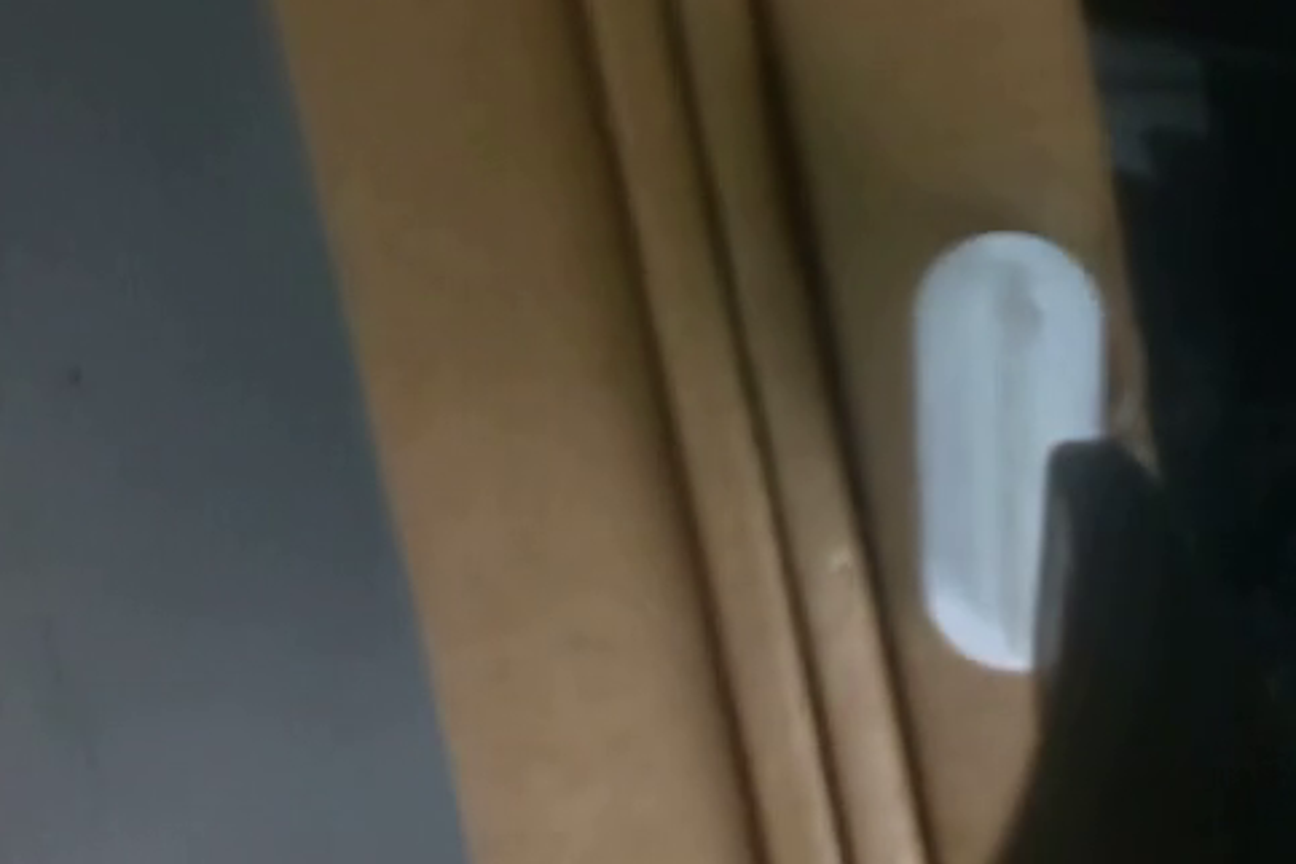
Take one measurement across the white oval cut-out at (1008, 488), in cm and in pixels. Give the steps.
Actual size ≈ 4.1 cm
Opposite edges: (1008, 232), (1008, 672)
Size in pixels = 672 − 232 = 440 px
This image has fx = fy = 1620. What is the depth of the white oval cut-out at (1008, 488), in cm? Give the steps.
Distance = focal length × actual size ÷ size in pixels = 1620 × 4.1 ÷ 440 = 15.1 cm
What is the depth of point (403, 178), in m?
0.145
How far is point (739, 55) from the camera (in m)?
0.144
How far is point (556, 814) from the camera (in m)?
0.151
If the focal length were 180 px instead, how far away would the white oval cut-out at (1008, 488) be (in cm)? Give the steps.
Distance = focal length × actual size ÷ size in pixels = 180 × 4.1 ÷ 440 = 1.7 cm
